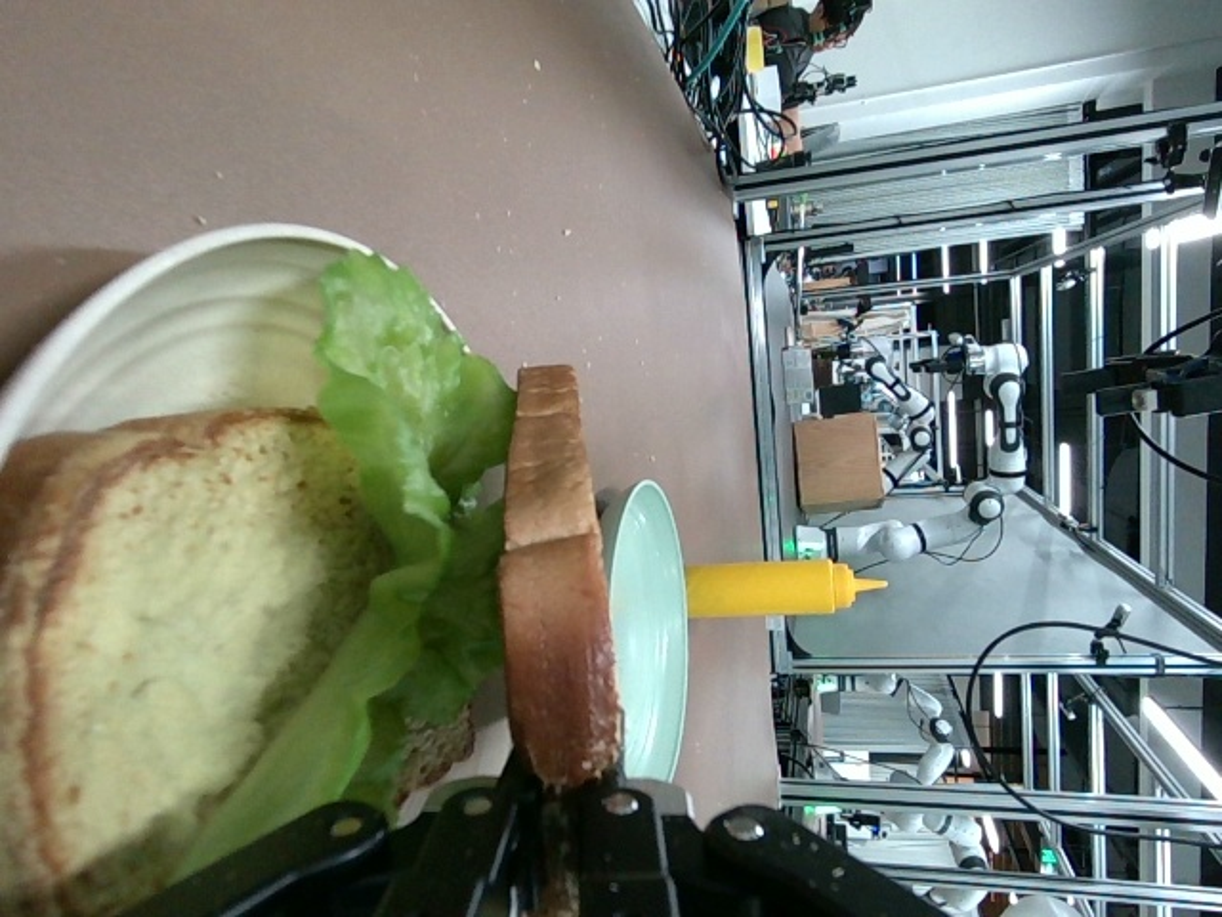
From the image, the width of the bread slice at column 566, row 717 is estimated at 17 millimetres.
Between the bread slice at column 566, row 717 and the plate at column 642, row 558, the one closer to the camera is the bread slice.
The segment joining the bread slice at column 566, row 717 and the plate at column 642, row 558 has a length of 393 millimetres.
